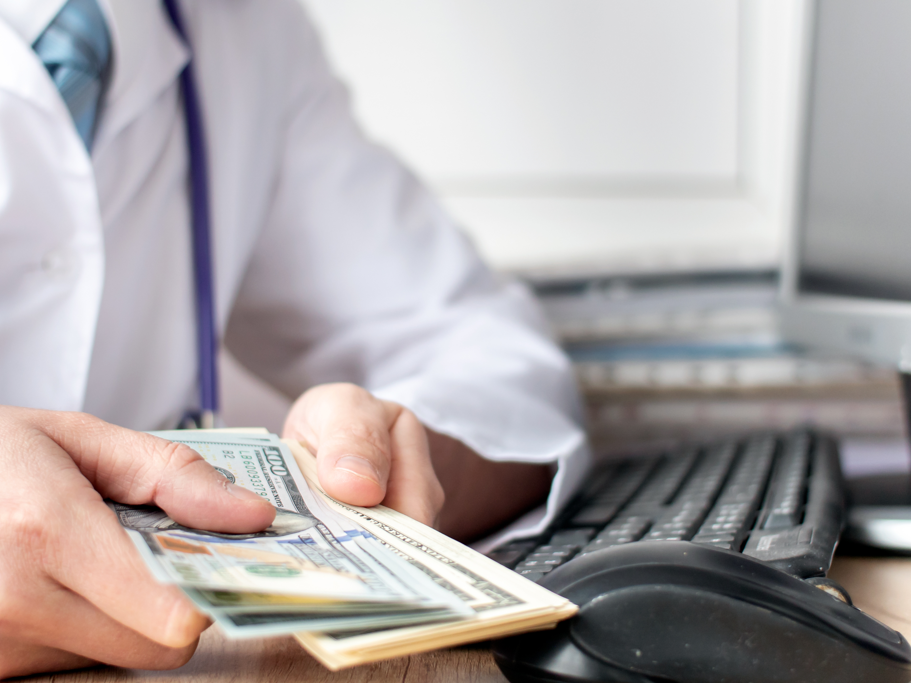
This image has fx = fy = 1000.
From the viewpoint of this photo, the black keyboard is 41 cm away.
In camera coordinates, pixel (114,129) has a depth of 51 cm.
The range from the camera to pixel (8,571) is 29 cm.
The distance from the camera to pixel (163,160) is 57 cm.
